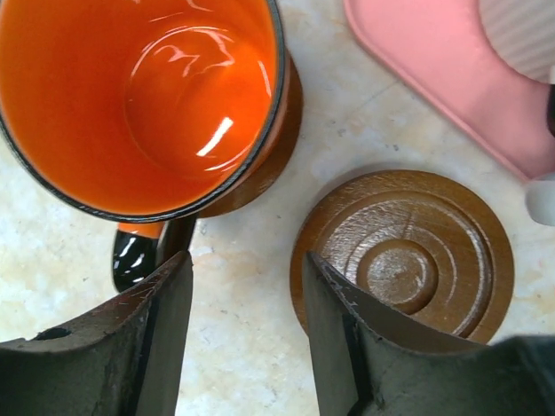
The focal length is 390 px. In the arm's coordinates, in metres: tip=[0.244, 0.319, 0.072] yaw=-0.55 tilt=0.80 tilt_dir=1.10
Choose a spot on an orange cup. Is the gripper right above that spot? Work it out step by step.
Orange cup: pixel (138, 74)
Where the gripper would land: (258, 237)
Gap right in the image: about -0.054 m
Gap up in the image: about 0.079 m
Image right, in the arm's axes = (cos(yaw), sin(yaw)) = (cos(-0.55), sin(-0.55)) = (0.853, -0.523)
Image up, in the arm's axes = (-sin(yaw), cos(yaw)) = (0.523, 0.853)
Move = gap right * image right + gap up * image up = -0.054 * (0.853, -0.523) + 0.079 * (0.523, 0.853) = (-0.005, 0.096) m
Target = tip + move = (0.244, 0.319) + (-0.005, 0.096) = (0.239, 0.415) m
Distance to move = sqrt((-0.005)^2 + 0.096^2) = 0.096 m
Lined up (within 0.02 m)? 0.096 >= 0.02, so no
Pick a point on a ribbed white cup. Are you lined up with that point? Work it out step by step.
Ribbed white cup: pixel (551, 27)
Where the gripper would land: (258, 237)
Gap right in the image: about 0.113 m
Gap up in the image: about 0.087 m
Image right, in the arm's axes = (cos(yaw), sin(yaw)) = (cos(-0.55), sin(-0.55)) = (0.853, -0.523)
Image up, in the arm's axes = (-sin(yaw), cos(yaw)) = (0.523, 0.853)
Move = gap right * image right + gap up * image up = 0.113 * (0.853, -0.523) + 0.087 * (0.523, 0.853) = (0.142, 0.015) m
Target = tip + move = (0.244, 0.319) + (0.142, 0.015) = (0.386, 0.334) m
Distance to move = sqrt(0.142^2 + 0.015^2) = 0.143 m
Lined up (within 0.02 m)? 0.143 >= 0.02, so no
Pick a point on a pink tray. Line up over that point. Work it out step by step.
Pink tray: pixel (418, 29)
Where the gripper would land: (258, 237)
Gap right in the image: about 0.078 m
Gap up in the image: about 0.103 m
Image right, in the arm's axes = (cos(yaw), sin(yaw)) = (cos(-0.55), sin(-0.55)) = (0.853, -0.523)
Image up, in the arm's axes = (-sin(yaw), cos(yaw)) = (0.523, 0.853)
Move = gap right * image right + gap up * image up = 0.078 * (0.853, -0.523) + 0.103 * (0.523, 0.853) = (0.120, 0.047) m
Target = tip + move = (0.244, 0.319) + (0.120, 0.047) = (0.364, 0.366) m
Distance to move = sqrt(0.120^2 + 0.047^2) = 0.129 m
Already lined up (within 0.02 m)? 0.129 >= 0.02, so no
